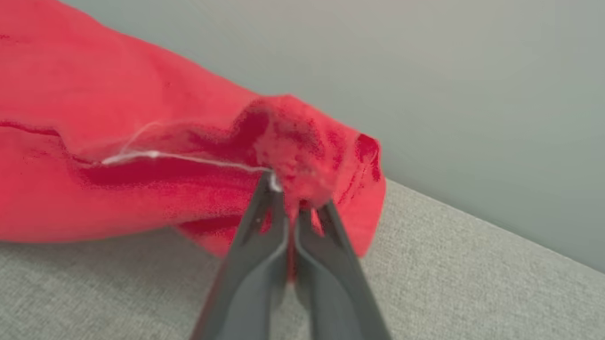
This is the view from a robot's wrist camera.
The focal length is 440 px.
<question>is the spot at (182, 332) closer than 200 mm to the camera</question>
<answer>Yes</answer>
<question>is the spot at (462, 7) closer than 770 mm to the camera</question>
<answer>Yes</answer>
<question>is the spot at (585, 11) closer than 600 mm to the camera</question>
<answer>Yes</answer>
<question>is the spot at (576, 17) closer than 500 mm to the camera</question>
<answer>Yes</answer>
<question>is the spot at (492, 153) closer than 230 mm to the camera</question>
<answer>No</answer>
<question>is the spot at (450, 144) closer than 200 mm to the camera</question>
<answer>No</answer>
